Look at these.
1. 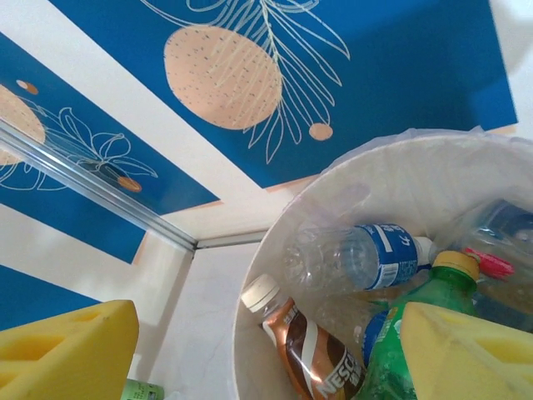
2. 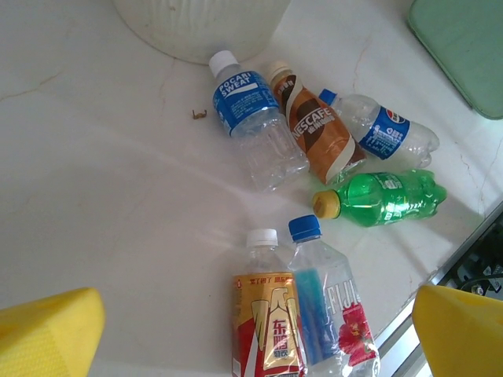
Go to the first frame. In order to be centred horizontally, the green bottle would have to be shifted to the left.
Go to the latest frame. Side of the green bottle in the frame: right.
